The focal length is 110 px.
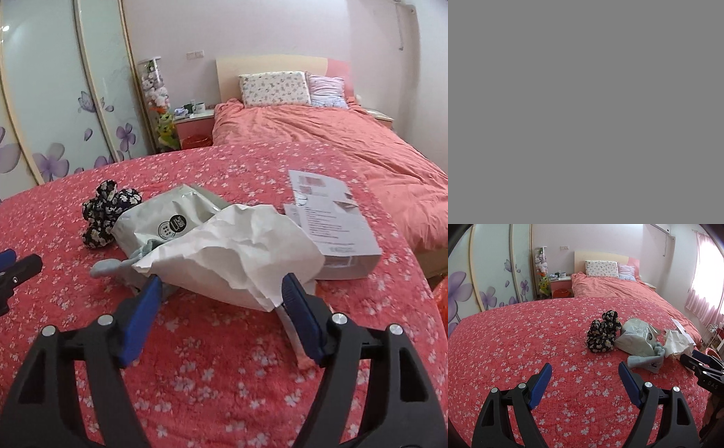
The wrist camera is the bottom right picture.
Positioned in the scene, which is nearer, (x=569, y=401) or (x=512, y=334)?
(x=569, y=401)

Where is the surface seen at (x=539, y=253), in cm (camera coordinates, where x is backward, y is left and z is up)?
(-140.1, 86.2, 154.7)

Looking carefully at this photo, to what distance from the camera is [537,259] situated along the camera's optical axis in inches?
57.25

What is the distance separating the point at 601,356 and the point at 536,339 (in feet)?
0.478

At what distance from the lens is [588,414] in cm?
12.0

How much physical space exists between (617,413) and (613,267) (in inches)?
88.69

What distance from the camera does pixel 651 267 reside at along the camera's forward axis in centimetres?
192.8

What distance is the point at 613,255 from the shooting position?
168.6cm

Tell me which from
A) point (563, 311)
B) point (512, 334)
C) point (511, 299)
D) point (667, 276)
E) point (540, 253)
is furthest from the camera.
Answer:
point (667, 276)

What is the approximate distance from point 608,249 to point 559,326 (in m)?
2.344

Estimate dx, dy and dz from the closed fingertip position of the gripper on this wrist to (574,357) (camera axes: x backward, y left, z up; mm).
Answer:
(-62, 20, -5)

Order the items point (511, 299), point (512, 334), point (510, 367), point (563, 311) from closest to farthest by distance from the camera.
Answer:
point (510, 367)
point (512, 334)
point (563, 311)
point (511, 299)

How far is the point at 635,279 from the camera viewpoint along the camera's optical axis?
72.95 inches

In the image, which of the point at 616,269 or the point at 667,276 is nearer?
the point at 616,269

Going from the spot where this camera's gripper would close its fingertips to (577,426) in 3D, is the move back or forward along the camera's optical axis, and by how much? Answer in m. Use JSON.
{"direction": "back", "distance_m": 0.026}

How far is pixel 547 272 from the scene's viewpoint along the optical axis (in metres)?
1.753

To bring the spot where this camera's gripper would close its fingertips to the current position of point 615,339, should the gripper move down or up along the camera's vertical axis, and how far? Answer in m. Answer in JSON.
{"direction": "up", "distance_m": 0.028}

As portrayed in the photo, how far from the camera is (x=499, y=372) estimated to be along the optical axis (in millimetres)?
149

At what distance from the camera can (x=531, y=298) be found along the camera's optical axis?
5.966 ft

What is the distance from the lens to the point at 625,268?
71.18 inches

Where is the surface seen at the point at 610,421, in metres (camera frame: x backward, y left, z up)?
(-0.110, -0.034, -0.120)

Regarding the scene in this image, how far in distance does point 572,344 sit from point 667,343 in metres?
0.198

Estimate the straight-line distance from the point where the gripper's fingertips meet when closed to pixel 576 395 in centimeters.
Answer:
5.7

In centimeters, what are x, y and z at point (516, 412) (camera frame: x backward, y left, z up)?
(-4.2, 4.1, -4.6)

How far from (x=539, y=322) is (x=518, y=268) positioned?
1.568 meters

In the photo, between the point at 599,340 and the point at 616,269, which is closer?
the point at 599,340

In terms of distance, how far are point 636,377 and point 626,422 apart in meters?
0.093
